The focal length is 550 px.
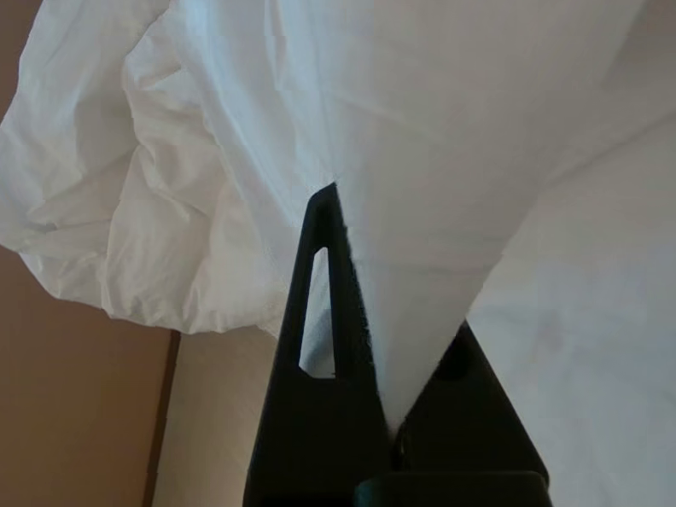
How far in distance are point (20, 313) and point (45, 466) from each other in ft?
1.927

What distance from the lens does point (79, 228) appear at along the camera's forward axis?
0.575 metres

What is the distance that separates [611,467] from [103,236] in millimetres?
507

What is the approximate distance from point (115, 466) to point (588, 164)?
222.1cm

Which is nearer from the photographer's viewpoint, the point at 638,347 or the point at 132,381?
the point at 638,347

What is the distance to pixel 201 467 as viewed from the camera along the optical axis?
1.937 m

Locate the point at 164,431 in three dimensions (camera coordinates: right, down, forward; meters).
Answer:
(-0.698, 0.708, 2.199)

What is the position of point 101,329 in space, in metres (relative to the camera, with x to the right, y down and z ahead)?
(-0.830, 0.266, 1.906)

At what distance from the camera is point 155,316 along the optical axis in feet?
1.930

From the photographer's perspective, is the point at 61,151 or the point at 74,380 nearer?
the point at 61,151

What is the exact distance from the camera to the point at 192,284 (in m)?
0.566

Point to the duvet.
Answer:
[422,208]

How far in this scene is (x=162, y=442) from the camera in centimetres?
218.8

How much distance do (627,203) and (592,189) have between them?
19mm

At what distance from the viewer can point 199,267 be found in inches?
22.13

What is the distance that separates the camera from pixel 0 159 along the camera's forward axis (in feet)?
1.936

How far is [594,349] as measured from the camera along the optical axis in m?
0.283

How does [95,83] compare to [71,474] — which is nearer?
[95,83]
